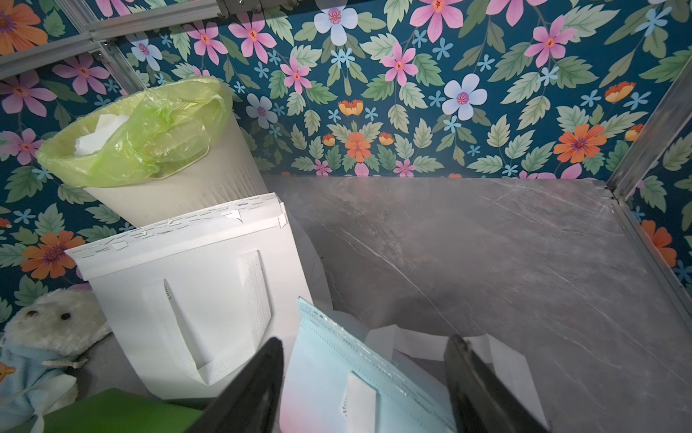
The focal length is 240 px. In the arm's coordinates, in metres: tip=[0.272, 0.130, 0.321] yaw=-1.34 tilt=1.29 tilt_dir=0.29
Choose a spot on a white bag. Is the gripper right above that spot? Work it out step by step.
White bag: at (198, 280)
Where the gripper would land: (383, 402)
Offset right in the image ≈ -0.216 m
Offset up in the image ≈ 0.122 m
Image right, in the arm's axes = (cos(yaw), sin(yaw)) = (cos(-1.34), sin(-1.34)) = (0.229, -0.973)
Image up, in the arm's axes = (-sin(yaw), cos(yaw)) = (0.973, 0.229)
Move = offset right * image right + offset up * image up = -0.216 * (0.229, -0.973) + 0.122 * (0.973, 0.229) = (0.069, 0.238) m
Target = tip + move = (0.272, 0.130) + (0.069, 0.238) = (0.341, 0.368) m
Length of the move = sqrt(0.069^2 + 0.238^2) = 0.248 m
Lined up (within 0.02 m)? 0.248 >= 0.02, so no
